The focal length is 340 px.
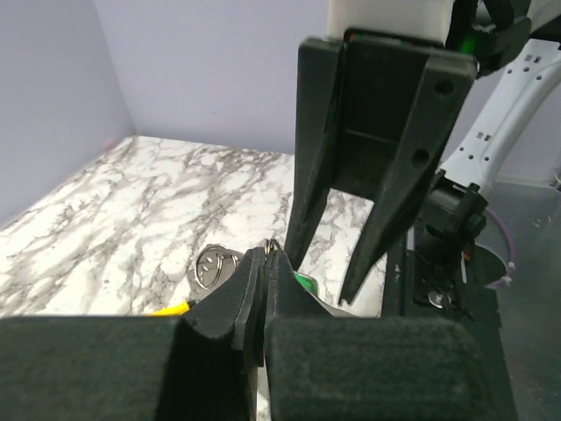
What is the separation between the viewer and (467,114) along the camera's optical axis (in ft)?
2.31

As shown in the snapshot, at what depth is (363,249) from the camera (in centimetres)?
17.1

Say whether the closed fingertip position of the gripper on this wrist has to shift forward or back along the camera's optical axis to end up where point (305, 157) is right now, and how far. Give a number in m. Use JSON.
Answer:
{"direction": "forward", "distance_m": 0.032}

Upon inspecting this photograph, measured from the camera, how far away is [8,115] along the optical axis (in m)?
0.64

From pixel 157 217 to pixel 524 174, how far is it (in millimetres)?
759

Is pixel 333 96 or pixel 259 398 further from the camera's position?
pixel 259 398

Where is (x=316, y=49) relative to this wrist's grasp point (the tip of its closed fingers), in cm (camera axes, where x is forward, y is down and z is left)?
(1.5, -9.8, -2.2)

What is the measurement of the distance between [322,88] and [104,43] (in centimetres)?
86.7

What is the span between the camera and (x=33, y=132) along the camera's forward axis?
0.69 m

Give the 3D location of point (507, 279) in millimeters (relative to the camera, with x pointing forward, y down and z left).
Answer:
(514, 97, -338)

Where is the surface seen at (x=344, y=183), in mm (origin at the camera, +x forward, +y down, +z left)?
(224, -20, -40)

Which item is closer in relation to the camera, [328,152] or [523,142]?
[328,152]

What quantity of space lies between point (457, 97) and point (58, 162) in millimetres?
839

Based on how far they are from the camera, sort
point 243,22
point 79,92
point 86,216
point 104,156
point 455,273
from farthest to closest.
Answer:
point 104,156 > point 79,92 > point 243,22 > point 86,216 > point 455,273

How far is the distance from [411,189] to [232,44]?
70.4 cm

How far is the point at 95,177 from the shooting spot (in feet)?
2.56

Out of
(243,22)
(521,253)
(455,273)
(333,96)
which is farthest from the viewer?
(243,22)

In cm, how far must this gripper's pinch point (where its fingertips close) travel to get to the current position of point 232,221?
50.2

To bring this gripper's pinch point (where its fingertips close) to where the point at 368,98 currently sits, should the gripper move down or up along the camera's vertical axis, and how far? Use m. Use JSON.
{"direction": "up", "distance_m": 0.079}

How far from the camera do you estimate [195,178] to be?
2.500ft

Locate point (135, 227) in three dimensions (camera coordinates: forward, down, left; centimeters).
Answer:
(63.8, 2.4, 27.6)

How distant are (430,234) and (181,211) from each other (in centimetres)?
45.0

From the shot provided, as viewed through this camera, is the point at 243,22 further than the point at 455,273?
Yes

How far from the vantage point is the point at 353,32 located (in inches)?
6.53

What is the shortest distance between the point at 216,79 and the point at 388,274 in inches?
23.25

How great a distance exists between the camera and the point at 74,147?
2.586 feet

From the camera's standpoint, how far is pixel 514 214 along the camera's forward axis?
25.02 inches
